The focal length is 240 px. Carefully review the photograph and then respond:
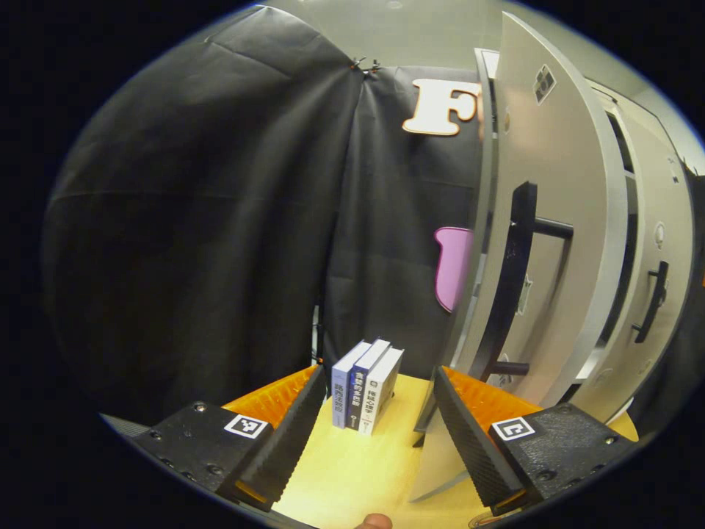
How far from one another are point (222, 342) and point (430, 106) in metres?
0.92

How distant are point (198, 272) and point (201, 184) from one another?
7.01 inches

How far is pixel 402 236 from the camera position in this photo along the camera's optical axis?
685mm

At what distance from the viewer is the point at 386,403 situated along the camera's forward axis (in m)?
0.54

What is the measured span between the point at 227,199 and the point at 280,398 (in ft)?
1.36

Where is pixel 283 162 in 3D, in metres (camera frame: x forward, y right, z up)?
(0.483, -0.166, 0.264)

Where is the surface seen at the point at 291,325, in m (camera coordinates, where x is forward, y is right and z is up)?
(0.628, -0.174, -0.191)

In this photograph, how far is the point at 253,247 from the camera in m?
0.46

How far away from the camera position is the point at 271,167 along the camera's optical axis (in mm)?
455

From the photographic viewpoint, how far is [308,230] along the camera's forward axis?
0.62 m

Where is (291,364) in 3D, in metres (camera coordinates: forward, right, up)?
(0.649, -0.198, -0.346)

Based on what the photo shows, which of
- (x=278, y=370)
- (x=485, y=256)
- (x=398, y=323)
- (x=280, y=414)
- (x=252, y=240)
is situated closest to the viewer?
(x=280, y=414)

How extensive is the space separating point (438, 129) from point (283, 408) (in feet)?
2.51

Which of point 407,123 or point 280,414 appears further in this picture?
point 407,123

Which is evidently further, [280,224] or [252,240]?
[280,224]

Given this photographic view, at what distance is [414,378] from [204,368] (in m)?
0.67

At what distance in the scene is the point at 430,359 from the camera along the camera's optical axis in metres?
0.70

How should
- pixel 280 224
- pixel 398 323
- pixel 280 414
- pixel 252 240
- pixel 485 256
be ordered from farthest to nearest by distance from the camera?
pixel 398 323
pixel 280 224
pixel 252 240
pixel 485 256
pixel 280 414

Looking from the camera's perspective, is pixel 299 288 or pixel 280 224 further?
pixel 299 288

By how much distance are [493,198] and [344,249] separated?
504 millimetres

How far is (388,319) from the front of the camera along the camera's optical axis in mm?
736

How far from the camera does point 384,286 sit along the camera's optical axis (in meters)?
0.73

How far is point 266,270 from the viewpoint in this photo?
514 mm
